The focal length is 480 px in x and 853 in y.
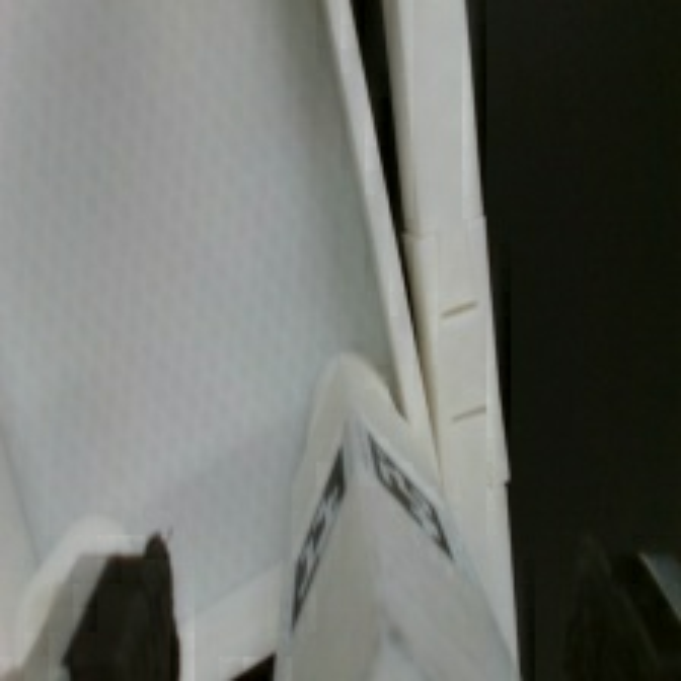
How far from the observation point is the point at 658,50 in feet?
0.587

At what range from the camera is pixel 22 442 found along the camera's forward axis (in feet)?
0.586

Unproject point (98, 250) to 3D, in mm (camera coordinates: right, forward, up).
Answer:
(-89, 174, 17)

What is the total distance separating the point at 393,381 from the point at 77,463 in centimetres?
11.9

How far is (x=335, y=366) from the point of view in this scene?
18.2 centimetres

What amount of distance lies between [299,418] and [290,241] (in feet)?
0.125

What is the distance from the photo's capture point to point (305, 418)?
18.4cm

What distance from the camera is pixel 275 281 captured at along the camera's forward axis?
178mm

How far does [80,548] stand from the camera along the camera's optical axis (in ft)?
0.589

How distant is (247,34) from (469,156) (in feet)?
0.266

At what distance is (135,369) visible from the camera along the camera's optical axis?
0.178 meters

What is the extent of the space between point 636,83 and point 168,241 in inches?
6.94

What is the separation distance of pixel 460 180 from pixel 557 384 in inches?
2.77

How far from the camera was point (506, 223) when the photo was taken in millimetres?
181

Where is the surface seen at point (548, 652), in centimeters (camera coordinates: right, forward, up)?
(8.4, 19.8, -7.3)

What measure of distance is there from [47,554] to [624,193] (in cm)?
23.2

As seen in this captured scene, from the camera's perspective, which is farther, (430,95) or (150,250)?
(150,250)

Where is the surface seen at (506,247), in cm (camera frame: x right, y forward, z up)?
(6.1, 18.2, 1.9)

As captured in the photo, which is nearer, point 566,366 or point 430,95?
point 430,95

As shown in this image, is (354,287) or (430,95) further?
(354,287)

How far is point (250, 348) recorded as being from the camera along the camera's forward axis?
180 mm
